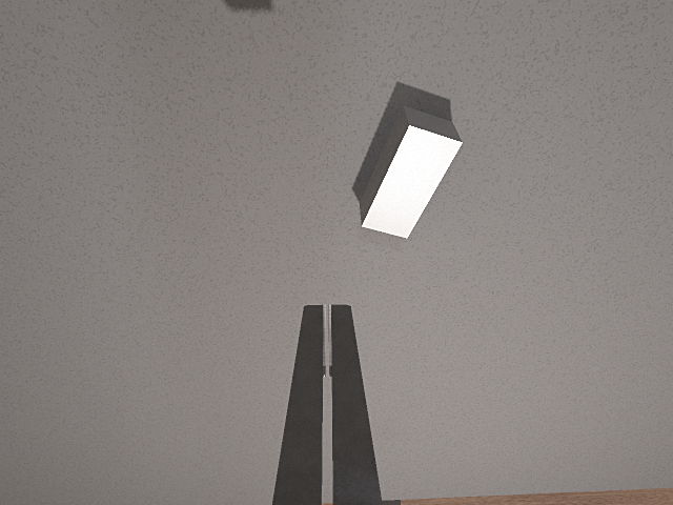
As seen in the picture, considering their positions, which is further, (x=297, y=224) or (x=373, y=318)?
(x=373, y=318)

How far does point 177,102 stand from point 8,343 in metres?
0.274

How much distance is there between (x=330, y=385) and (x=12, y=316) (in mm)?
264

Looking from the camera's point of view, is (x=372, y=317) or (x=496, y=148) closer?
(x=496, y=148)

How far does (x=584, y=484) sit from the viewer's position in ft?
1.878

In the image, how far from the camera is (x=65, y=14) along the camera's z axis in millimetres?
191

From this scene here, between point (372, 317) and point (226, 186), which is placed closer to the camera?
point (226, 186)

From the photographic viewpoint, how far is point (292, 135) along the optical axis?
23.1cm

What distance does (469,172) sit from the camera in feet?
0.813

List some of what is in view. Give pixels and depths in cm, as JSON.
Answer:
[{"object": "block", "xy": [408, 172], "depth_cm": 22.0}]

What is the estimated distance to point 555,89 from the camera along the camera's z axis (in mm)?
217

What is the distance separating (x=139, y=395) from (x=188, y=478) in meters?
0.201

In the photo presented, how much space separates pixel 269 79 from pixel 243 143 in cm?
3.9

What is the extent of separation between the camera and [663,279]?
310 millimetres

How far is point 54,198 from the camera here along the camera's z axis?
25.6 cm

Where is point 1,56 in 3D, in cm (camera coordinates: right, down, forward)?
(-15.8, -9.3, 20.2)

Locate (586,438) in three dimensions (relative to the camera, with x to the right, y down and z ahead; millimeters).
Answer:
(281, 209, 480)

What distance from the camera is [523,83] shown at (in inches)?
8.43
